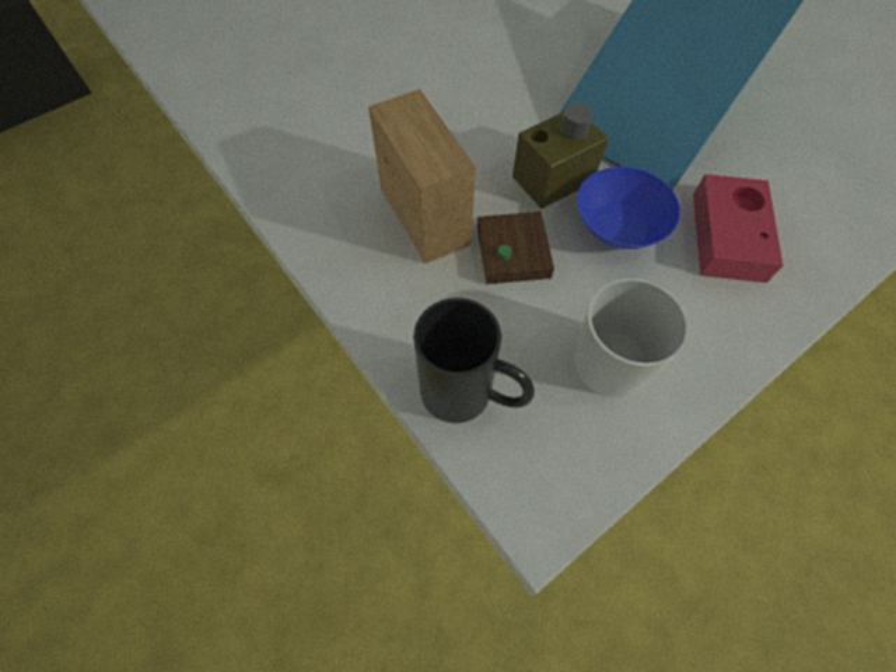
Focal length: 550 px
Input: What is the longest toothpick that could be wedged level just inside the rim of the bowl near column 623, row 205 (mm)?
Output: 104 millimetres
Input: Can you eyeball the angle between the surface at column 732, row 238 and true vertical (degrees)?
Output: 90°
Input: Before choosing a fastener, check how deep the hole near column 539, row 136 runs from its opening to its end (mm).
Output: 14 millimetres
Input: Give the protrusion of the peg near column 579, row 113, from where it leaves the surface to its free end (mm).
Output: 22 millimetres
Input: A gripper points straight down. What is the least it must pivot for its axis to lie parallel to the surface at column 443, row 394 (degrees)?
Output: 0°
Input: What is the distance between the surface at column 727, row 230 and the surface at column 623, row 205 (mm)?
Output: 110 millimetres
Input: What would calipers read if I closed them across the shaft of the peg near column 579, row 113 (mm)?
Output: 29 millimetres
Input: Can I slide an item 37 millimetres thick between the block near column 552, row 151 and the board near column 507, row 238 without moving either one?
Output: no
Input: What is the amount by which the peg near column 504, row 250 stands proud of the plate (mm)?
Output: 8 millimetres
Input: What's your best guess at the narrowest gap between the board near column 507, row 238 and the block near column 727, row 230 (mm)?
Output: 157 millimetres
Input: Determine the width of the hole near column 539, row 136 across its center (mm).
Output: 19 millimetres
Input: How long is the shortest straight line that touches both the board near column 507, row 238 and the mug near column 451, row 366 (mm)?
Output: 87 millimetres
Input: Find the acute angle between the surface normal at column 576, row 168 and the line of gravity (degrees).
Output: 90°
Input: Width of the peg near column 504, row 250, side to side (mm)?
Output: 13 millimetres
